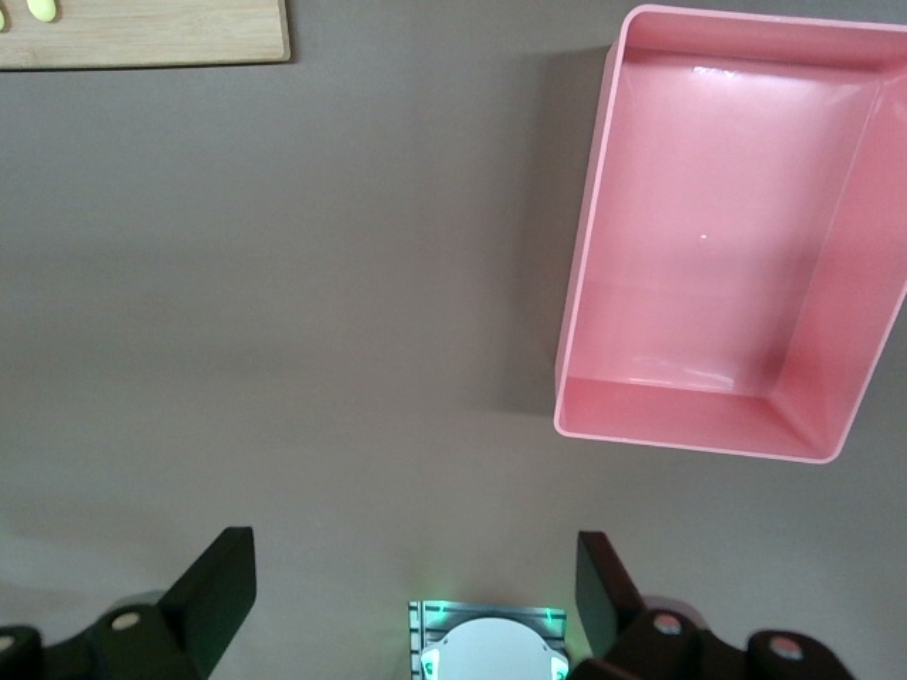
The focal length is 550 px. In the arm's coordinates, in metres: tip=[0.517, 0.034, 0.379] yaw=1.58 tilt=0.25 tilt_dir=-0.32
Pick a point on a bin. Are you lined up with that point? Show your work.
Bin: pixel (584, 383)
Going straight down, the gripper lands at: (473, 265)
Gap right in the image ≈ 0.112 m
Gap up in the image ≈ -0.117 m
Image right, in the arm's axes = (cos(yaw), sin(yaw)) = (cos(1.58), sin(1.58)) = (-0.009, 1.000)
Image up, in the arm's axes = (-sin(yaw), cos(yaw)) = (-1.000, -0.009)
Move = gap right × image right + gap up × image up = 0.112 × (-0.009, 1.000) + (-0.117) × (-1.000, -0.009) = (0.116, 0.113) m
Goal = tip + move = (0.517, 0.034) + (0.116, 0.113) = (0.633, 0.147) m
Length of the move = √(0.116² + 0.113²) = 0.162 m
Lined up (within 0.02 m)? 0.162 ≥ 0.02, so no
